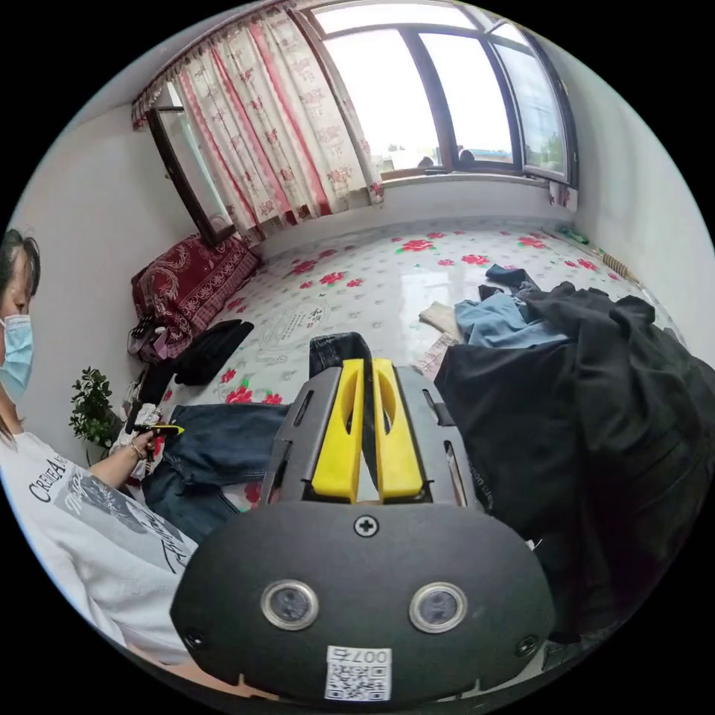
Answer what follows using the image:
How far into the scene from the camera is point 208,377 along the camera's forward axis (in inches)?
35.04

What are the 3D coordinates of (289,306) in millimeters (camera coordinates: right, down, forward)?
(-377, -339, 1154)

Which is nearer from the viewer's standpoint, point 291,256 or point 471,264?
point 471,264

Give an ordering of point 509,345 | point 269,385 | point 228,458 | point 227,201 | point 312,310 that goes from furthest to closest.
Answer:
point 227,201 > point 312,310 > point 269,385 > point 228,458 > point 509,345

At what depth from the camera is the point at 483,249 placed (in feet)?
3.43

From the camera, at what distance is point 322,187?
1.31 metres

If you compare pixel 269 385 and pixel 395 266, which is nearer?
pixel 269 385

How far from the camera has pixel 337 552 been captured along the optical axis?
1.57 inches

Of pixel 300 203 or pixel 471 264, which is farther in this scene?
pixel 300 203

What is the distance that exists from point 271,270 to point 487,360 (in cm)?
187.3

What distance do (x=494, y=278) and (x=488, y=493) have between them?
3.060 feet

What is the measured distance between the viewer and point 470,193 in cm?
118.7

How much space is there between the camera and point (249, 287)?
5.311ft

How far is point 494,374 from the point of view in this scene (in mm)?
369

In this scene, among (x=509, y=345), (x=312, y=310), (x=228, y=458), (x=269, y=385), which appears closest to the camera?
(x=509, y=345)

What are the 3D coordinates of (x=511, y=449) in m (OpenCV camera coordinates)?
(0.277, 0.148, 0.290)

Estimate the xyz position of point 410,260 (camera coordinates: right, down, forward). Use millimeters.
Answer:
(338, -625, 1136)

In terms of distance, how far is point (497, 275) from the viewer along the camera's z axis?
79.5cm

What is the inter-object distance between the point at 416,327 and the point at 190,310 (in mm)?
1594

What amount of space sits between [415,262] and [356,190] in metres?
0.87

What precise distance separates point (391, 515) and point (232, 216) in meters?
2.38

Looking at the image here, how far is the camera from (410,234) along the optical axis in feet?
4.66

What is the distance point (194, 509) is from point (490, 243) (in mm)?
2046
